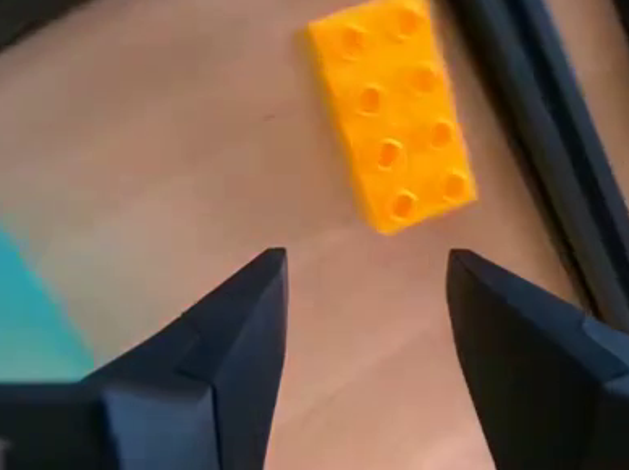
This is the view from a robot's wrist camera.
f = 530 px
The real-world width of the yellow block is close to three centimetres.
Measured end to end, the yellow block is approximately six centimetres.
